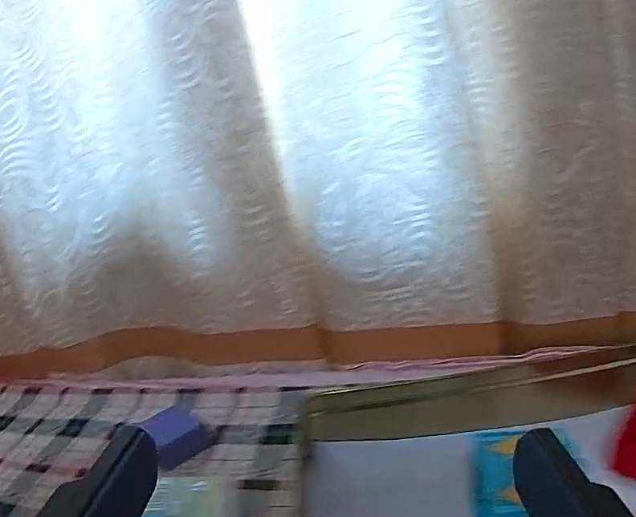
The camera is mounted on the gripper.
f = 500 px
Which is the more distant of the purple block at (180, 430) and the spot at pixel (123, 181)?
the spot at pixel (123, 181)
The spot at pixel (29, 205): how much farther than the spot at pixel (453, 11) (centimeters)?
6.2 centimetres
Which is closest to the camera between the spot at pixel (429, 128) and the spot at pixel (33, 227)?
the spot at pixel (429, 128)
Find the distance between the spot at pixel (303, 284) and the camera. Give it in centimeters.
38.0 centimetres
